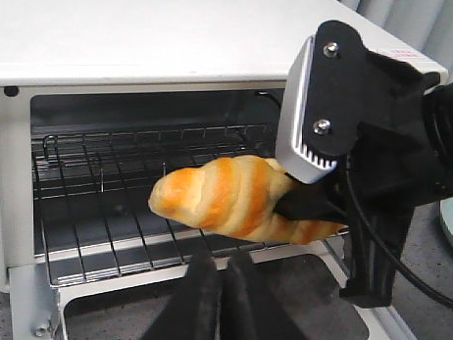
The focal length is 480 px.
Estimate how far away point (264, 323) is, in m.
0.080
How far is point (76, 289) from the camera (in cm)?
34.9
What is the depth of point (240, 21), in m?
0.405
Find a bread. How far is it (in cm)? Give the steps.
Location: (227, 196)
Opposite edges: (240, 238), (257, 157)
Apparent size = √((257 - 240)² + (238 - 157)²) = 83 px
True size ≈ 5.7 cm
Depth = focal length × true size / apparent size = 480 × 5.7 / 83 = 33.0 cm
